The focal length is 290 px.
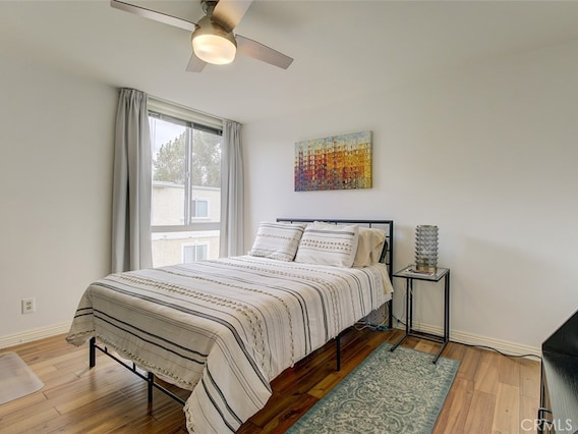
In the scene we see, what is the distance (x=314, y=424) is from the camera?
1.62 m

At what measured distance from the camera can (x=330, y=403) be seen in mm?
1790

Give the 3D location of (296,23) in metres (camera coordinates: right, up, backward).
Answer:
(0.06, 1.33, -2.02)

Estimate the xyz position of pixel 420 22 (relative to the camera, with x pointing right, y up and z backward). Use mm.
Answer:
(901, 1321, -1970)

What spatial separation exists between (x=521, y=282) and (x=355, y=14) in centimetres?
241

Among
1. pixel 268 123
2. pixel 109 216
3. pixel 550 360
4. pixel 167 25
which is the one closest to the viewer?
pixel 550 360

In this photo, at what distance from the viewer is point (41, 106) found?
279cm

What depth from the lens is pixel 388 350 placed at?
2.46m

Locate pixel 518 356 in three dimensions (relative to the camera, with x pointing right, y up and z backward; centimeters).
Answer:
(186, -112, -230)

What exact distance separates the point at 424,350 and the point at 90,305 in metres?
2.61

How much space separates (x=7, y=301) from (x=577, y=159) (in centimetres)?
475

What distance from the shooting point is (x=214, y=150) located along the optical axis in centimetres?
419

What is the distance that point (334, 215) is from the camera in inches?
136

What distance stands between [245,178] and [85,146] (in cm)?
193

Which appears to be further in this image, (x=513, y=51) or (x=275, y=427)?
(x=513, y=51)

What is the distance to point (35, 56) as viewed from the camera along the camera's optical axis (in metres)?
2.60

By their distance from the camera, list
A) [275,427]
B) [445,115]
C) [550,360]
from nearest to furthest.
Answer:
1. [550,360]
2. [275,427]
3. [445,115]

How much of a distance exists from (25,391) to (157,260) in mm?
1793

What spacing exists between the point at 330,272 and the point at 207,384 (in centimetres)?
134

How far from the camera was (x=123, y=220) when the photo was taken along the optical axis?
317 centimetres

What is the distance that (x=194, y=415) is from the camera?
1.22 m

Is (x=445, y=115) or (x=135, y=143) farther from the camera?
(x=135, y=143)

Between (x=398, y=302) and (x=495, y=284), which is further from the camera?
(x=398, y=302)
